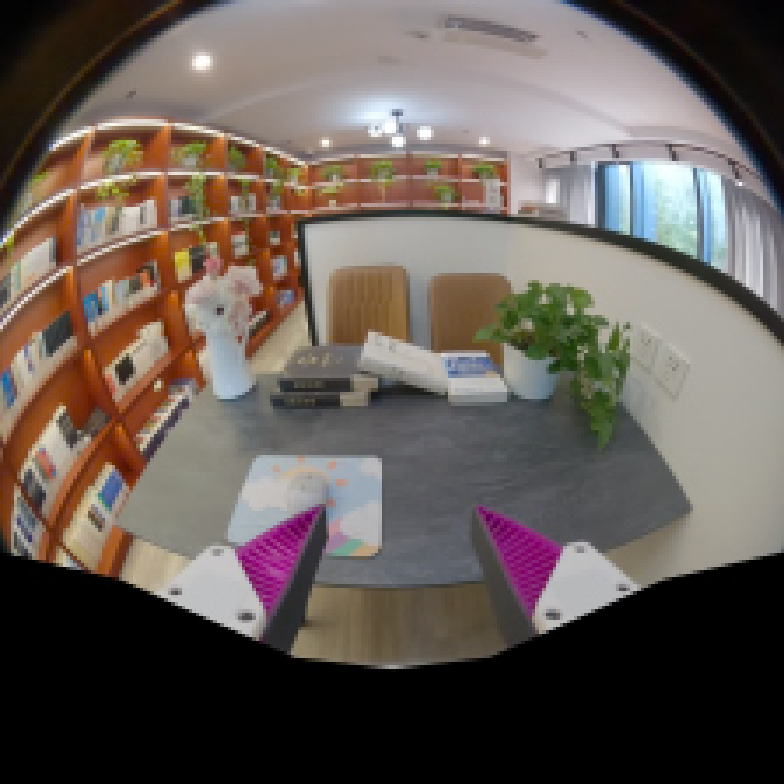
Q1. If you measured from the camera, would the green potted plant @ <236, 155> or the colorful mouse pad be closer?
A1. the colorful mouse pad

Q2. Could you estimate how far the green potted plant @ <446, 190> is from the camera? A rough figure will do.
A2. around 396 centimeters

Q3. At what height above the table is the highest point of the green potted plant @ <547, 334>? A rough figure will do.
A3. around 27 centimeters

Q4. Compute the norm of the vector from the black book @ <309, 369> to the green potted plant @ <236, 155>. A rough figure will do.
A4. around 274 centimeters

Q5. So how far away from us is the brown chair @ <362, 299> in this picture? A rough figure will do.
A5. around 150 centimeters

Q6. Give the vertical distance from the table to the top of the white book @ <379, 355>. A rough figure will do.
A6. around 10 centimeters

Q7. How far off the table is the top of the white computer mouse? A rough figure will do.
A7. around 4 centimeters

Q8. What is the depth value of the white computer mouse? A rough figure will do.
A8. around 44 centimeters

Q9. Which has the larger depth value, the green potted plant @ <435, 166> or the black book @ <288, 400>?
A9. the green potted plant

